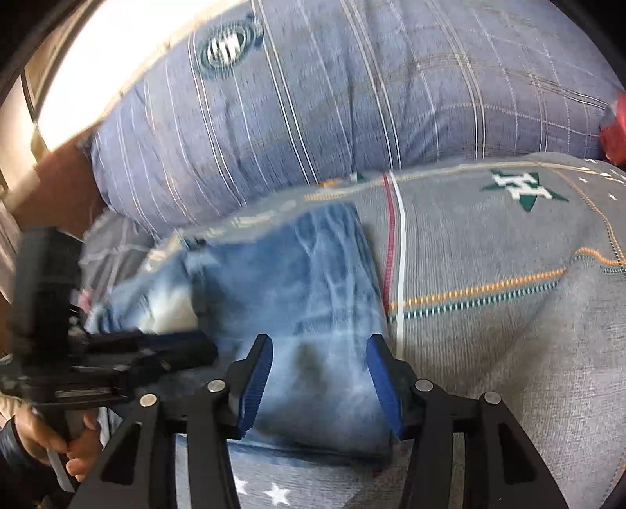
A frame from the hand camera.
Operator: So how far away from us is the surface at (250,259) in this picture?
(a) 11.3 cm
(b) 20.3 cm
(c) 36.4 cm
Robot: (b)
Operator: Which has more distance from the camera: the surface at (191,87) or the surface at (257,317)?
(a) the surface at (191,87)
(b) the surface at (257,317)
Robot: (a)
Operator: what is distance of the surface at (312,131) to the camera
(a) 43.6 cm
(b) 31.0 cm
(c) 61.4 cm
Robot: (b)
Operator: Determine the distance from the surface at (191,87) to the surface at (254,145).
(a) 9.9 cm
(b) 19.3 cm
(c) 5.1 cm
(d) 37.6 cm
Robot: (b)
